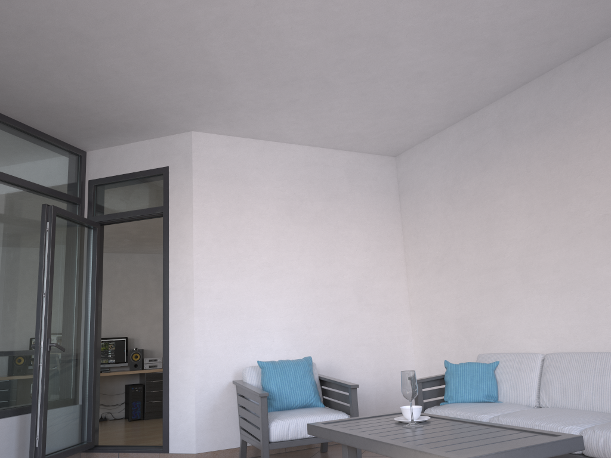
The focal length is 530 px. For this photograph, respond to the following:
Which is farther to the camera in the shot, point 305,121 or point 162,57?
point 305,121

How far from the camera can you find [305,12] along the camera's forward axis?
3231mm

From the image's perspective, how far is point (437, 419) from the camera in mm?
2988

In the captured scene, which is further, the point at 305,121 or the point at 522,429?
the point at 305,121

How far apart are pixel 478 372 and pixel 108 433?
516cm

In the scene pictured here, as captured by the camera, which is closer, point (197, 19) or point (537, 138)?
point (197, 19)

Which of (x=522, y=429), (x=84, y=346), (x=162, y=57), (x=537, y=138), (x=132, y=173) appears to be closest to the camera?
(x=522, y=429)

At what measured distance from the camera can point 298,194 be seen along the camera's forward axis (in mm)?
5250

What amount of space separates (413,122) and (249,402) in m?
2.90

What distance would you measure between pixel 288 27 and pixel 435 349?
11.0 ft

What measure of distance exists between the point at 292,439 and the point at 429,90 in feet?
9.62

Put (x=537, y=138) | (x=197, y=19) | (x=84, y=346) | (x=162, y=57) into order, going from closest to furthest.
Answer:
1. (x=197, y=19)
2. (x=162, y=57)
3. (x=537, y=138)
4. (x=84, y=346)

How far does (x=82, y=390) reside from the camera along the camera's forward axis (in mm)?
4596

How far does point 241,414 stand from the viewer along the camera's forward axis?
4274mm

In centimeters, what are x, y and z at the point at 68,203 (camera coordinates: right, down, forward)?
(-222, -24, 496)

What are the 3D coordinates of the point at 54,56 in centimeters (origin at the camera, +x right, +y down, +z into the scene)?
(-168, -116, 355)

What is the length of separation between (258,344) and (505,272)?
7.28 ft

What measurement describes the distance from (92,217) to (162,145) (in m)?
0.98

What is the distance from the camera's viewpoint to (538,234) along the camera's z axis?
4.16 m

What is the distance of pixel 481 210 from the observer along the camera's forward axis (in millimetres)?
4708

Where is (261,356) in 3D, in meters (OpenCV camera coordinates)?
(-0.39, 1.14, 4.73)

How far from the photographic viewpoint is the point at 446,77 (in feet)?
13.6

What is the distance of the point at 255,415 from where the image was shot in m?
3.93
